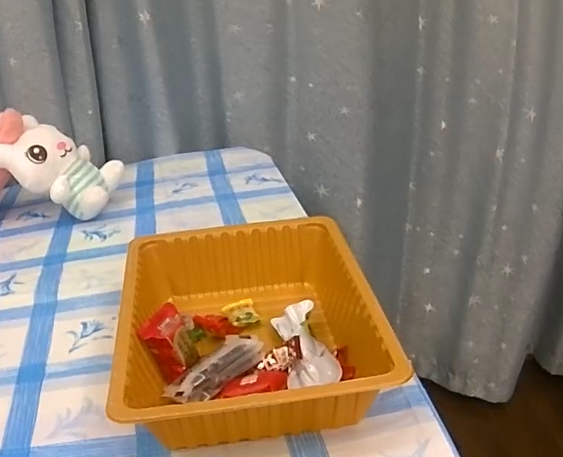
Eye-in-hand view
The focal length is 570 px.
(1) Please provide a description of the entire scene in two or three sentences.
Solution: A golden-orange plastic container holding several small wrapped items in red, yellow, white and other colours rests on a table covered with a blue and white patterned cloth. A white plush toy with pink and striped green details lies on the table at the left. Grey-blue curtains decorated with small stars hang in the background.
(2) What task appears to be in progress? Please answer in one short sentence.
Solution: The task is not clear from the photo, although it may involve picking or placing the small wrapped items in the container.
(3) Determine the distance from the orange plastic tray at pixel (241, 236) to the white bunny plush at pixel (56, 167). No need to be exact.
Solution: 31 centimeters
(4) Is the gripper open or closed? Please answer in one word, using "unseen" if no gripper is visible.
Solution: Unseen
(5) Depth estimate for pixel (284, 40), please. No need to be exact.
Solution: 102 centimeters
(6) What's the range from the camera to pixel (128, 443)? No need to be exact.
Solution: 42 centimeters
